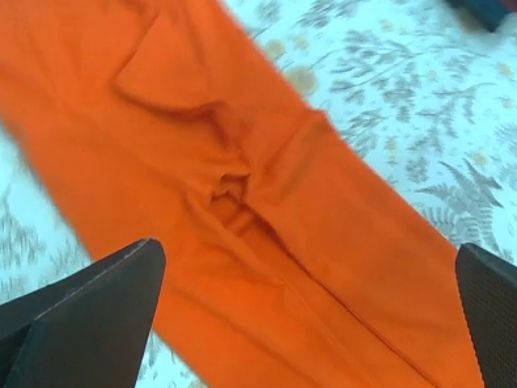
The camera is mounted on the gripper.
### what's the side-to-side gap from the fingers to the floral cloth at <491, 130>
Around 18.4 cm to the right.

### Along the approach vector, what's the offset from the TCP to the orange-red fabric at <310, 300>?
About 11.0 cm.

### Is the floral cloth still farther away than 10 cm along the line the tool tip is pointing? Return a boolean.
True

